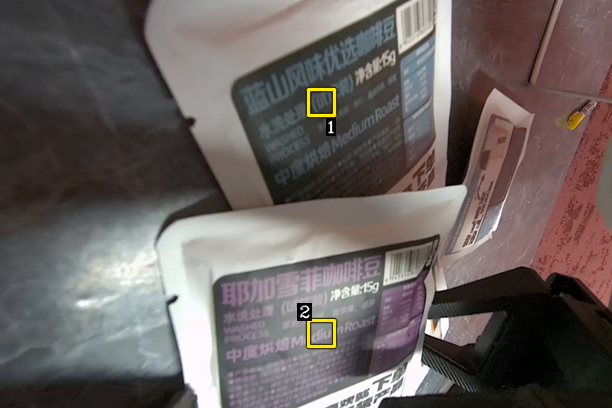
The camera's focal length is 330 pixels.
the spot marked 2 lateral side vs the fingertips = left
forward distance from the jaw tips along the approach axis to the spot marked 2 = 1.7 centimeters
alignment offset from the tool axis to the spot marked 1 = 0.9 centimeters to the left and 7.3 centimeters up
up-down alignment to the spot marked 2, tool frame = 0.8 centimeters up
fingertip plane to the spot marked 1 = 2.8 centimeters
